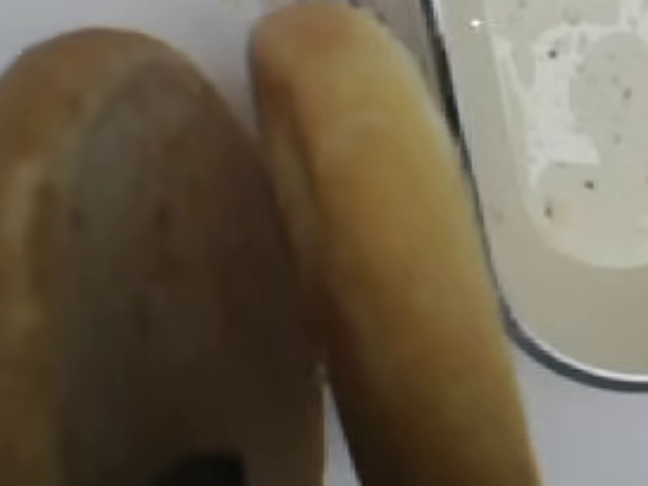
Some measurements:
How far back from the lens is the spot at pixel (244, 32) in cm? Maybe 18.2 centimeters.
How far back from the lens is the spot at pixel (148, 55) in cm? Maybe 12.2 centimeters.
How far back from the lens is the spot at pixel (520, 480) in cm? Maybe 11.4 centimeters.
How far back from the lens is the spot at pixel (113, 329) in cm? Maybe 11.0 centimeters.
